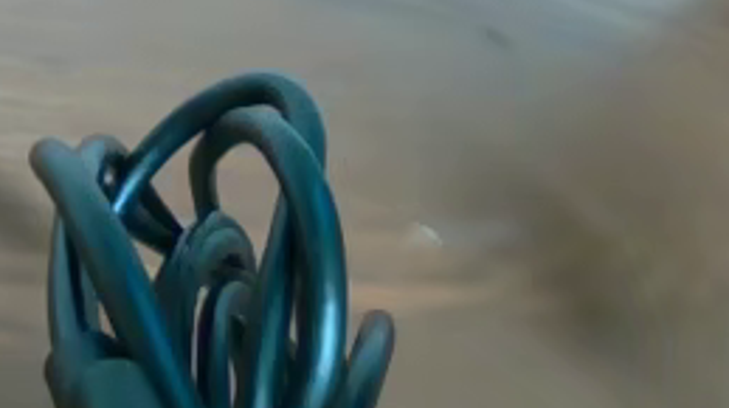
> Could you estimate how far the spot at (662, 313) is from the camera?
About 55.6 cm.
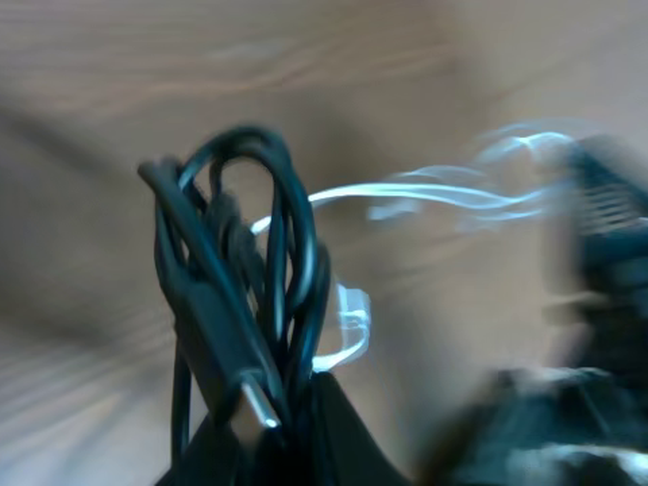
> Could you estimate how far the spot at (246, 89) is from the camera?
About 39.5 cm.
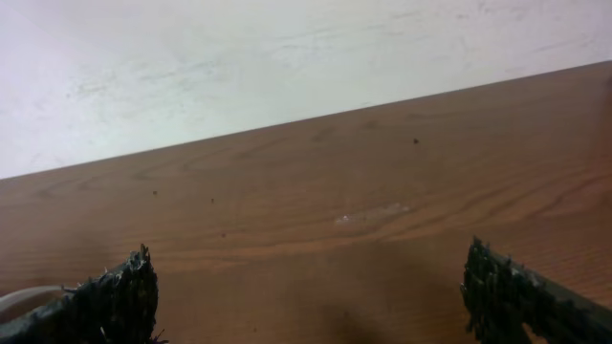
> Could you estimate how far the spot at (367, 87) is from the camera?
About 58.3 cm.
